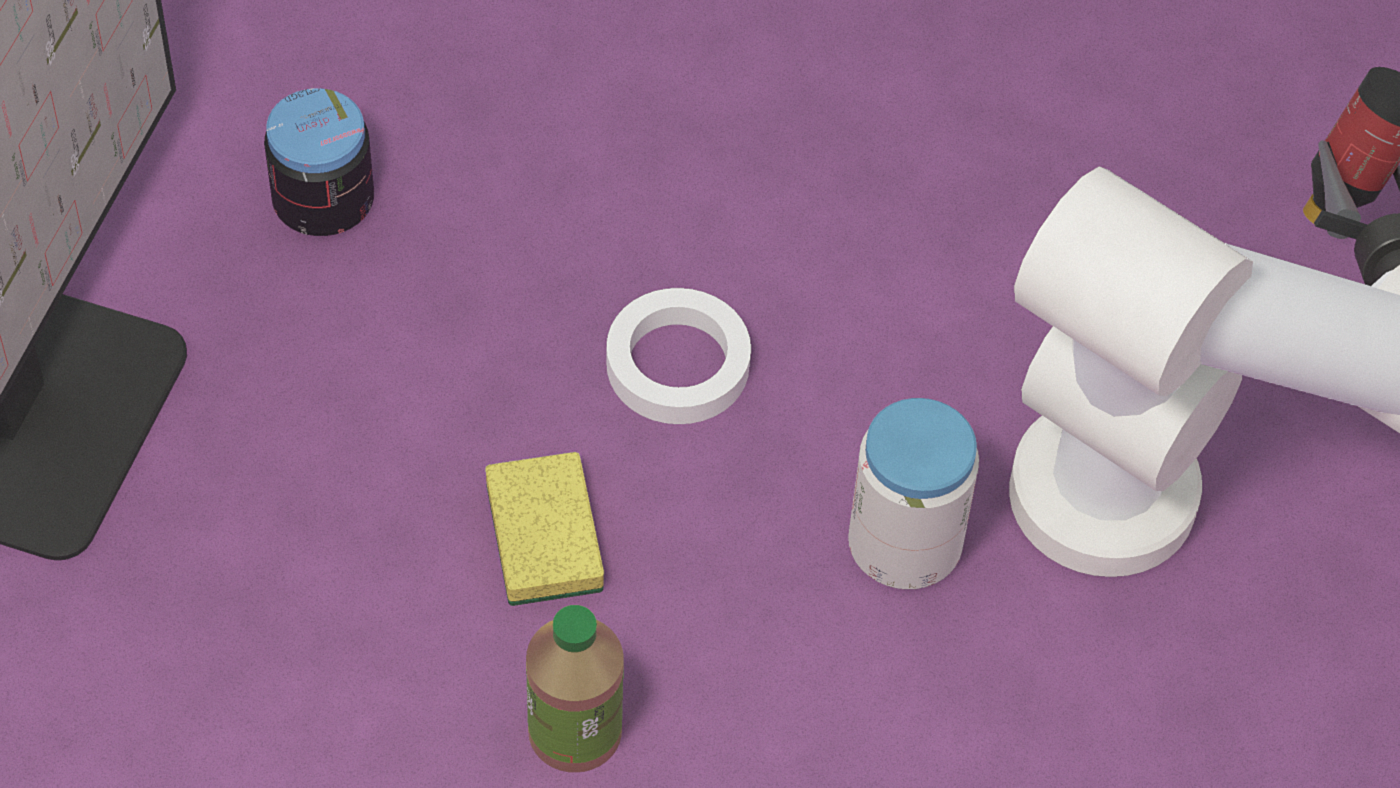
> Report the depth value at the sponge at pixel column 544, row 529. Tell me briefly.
Depth: 2.32 m.
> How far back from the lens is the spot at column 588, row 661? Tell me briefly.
Looks like 2.14 m.
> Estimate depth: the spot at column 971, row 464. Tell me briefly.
About 2.23 m from the camera.
